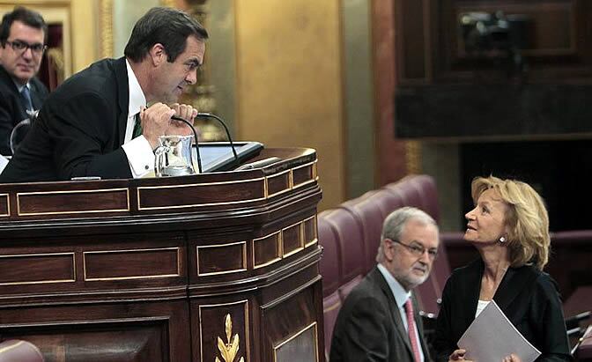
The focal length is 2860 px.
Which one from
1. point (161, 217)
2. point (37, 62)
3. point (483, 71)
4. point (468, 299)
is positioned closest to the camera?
point (161, 217)

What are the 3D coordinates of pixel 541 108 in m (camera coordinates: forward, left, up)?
(17.08, -1.47, 0.43)

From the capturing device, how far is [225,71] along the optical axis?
18.9 m

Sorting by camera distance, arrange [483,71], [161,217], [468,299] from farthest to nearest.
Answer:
[483,71], [468,299], [161,217]

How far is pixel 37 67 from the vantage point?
1015 centimetres

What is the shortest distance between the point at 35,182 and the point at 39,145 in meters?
0.73

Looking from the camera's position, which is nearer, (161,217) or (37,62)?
(161,217)

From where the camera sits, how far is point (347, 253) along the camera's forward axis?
35.4ft

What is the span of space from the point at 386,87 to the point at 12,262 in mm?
12994

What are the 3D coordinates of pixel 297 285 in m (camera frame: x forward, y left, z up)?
(6.78, 0.00, -0.25)

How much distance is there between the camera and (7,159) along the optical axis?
315 inches

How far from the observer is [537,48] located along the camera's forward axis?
17.3 metres

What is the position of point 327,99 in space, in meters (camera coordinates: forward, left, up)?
(19.02, -0.21, 0.55)

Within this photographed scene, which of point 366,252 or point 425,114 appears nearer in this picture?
point 366,252

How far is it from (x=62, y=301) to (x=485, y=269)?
2.46 m

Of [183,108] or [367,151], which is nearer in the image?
[183,108]

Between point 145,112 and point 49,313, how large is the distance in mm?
750

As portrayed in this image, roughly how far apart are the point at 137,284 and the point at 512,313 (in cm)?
219

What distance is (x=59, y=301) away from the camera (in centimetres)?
604

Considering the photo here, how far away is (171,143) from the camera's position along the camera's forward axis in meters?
6.44

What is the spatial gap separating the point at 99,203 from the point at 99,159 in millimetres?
568

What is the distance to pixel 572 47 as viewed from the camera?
682 inches

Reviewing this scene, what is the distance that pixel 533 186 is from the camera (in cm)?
1897
